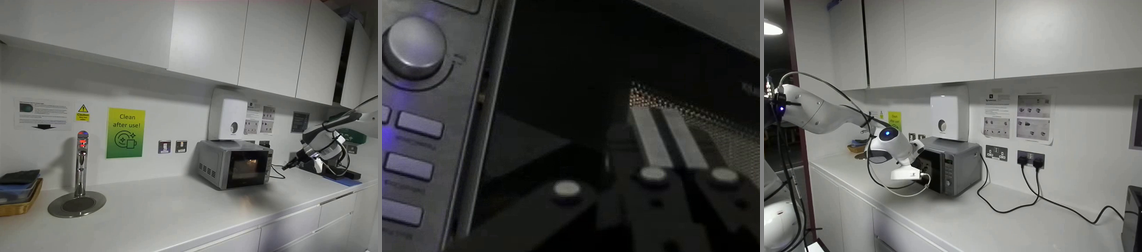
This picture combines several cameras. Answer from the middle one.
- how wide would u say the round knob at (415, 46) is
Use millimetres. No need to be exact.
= 32
